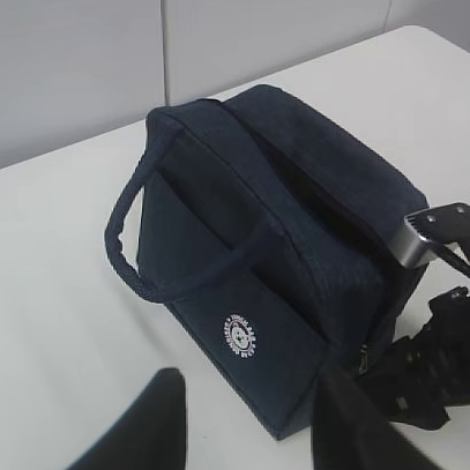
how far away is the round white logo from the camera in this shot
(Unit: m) Estimated at 0.422 meters.
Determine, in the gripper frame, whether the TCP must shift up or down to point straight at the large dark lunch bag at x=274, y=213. Go down.
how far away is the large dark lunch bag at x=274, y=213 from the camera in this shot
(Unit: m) Estimated at 0.337 meters.
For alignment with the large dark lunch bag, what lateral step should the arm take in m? 0.017 meters right.
